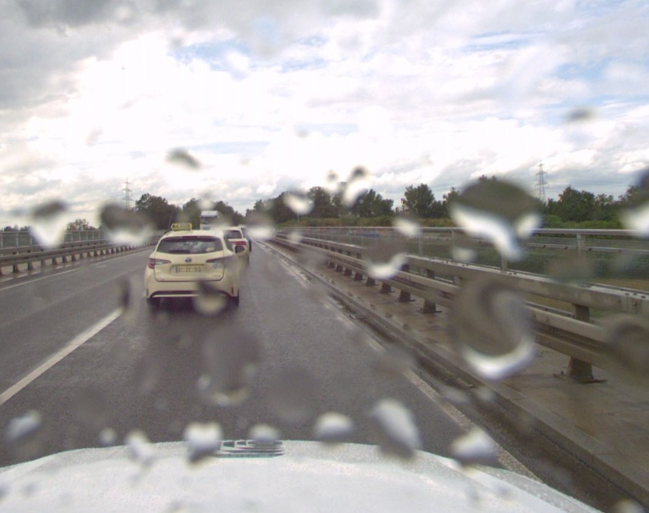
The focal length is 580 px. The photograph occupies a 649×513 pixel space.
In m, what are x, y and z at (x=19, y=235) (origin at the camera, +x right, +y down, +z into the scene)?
(-14.50, -0.95, 25.47)

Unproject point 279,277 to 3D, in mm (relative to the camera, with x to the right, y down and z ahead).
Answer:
(-1441, 591, 17117)

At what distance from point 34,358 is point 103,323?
238cm

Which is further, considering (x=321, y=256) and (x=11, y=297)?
(x=321, y=256)

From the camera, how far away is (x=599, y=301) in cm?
514

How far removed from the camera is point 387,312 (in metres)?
9.70

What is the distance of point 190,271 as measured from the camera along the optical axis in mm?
9864

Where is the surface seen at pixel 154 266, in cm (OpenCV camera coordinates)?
(-300, 18, 981)

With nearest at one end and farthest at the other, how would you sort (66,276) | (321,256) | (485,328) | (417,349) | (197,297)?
(417,349) < (485,328) < (197,297) < (66,276) < (321,256)

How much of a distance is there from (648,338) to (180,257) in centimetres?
724

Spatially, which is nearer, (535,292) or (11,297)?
(535,292)

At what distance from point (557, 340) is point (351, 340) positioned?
2.94 meters

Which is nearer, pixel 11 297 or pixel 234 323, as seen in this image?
pixel 234 323

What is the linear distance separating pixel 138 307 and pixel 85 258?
16.6 m

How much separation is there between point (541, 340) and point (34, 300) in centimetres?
983

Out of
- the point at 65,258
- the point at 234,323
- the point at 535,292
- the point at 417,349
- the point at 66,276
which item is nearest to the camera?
the point at 535,292

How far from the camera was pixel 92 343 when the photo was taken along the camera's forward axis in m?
7.17

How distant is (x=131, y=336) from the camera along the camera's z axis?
7630 mm

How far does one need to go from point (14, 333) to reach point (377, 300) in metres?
6.22

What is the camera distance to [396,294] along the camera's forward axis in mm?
11604

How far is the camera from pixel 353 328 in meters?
8.61

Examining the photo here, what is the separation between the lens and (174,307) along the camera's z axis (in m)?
10.3

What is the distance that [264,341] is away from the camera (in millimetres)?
7593
